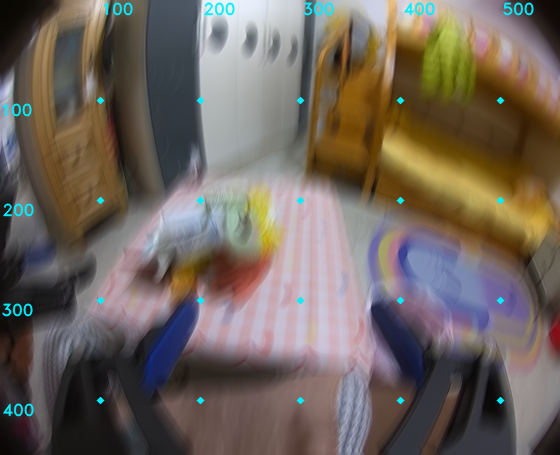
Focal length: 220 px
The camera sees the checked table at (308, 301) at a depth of three hundred four millimetres.
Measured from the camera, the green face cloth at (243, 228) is two hundred ninety-one millimetres away.
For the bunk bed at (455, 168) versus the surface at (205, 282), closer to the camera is the surface at (205, 282).
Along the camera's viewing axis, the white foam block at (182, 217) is two hundred eighty-nine millimetres out.
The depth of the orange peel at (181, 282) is two hundred ninety-two millimetres.
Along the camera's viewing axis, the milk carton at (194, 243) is two hundred eighty-two millimetres out.
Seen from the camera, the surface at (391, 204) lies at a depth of one thousand three hundred six millimetres.
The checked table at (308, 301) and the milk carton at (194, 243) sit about one hundred eighty-two millimetres from each other.
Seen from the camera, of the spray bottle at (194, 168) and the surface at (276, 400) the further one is the spray bottle at (194, 168).
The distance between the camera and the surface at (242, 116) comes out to one thousand five hundred twenty millimetres.
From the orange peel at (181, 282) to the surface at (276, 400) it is two hundred eleven millimetres.
